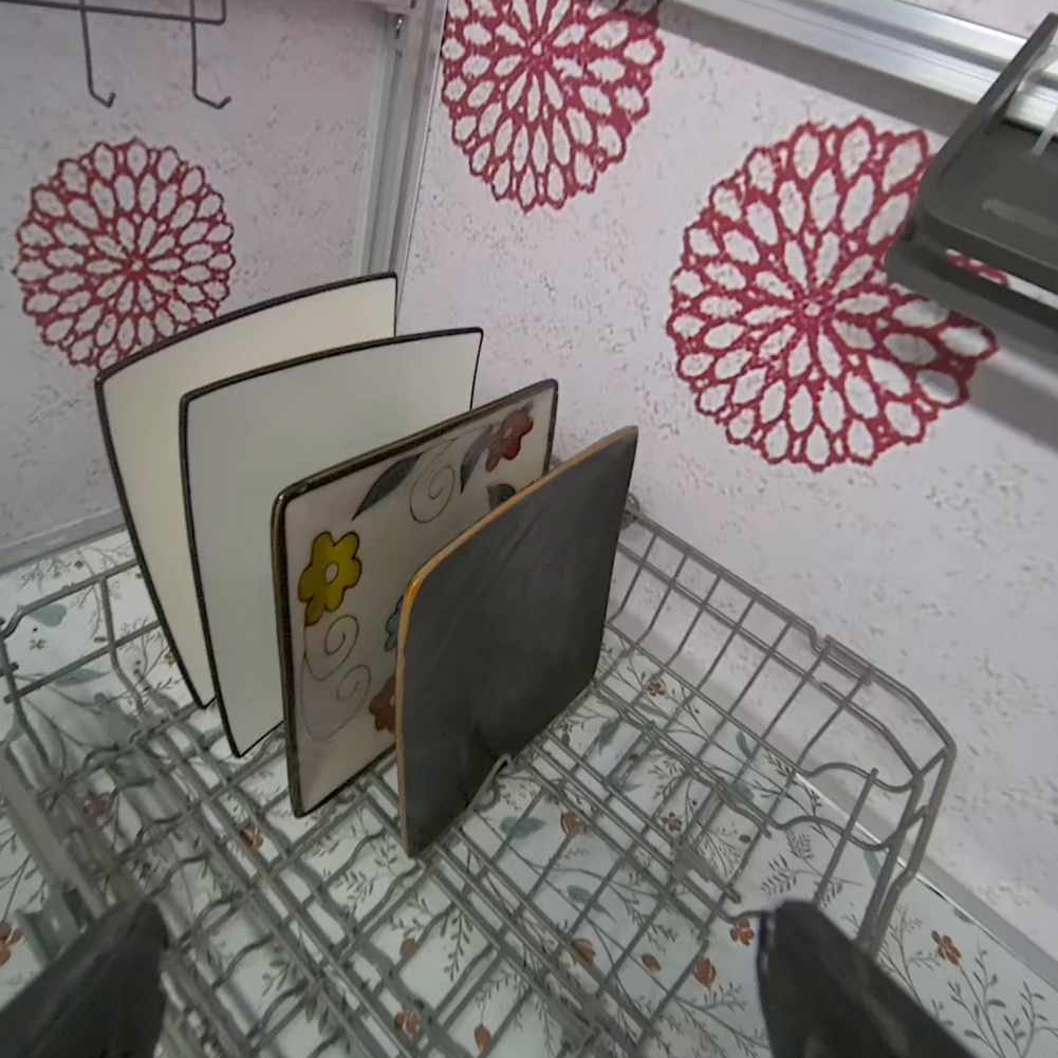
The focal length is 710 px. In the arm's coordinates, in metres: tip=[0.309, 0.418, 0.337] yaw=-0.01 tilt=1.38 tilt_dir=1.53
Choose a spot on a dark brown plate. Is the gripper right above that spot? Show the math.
Dark brown plate: at (514, 635)
Where the gripper would land: below the image
Gap right in the image ≈ 0.066 m
Gap up in the image ≈ 0.249 m
Image right, in the arm's axes = (cos(yaw), sin(yaw)) = (cos(-0.01), sin(-0.01)) = (1.000, -0.010)
Image up, in the arm's axes = (-sin(yaw), cos(yaw)) = (0.010, 1.000)
Move = gap right * image right + gap up * image up = 0.066 * (1.000, -0.010) + 0.249 * (0.010, 1.000) = (0.068, 0.248) m
Goal = tip + move = (0.309, 0.418) + (0.068, 0.248) = (0.377, 0.666) m
Length of the move = sqrt(0.068^2 + 0.248^2) = 0.257 m
Lined up (within 0.02 m)? 0.257 >= 0.02, so no
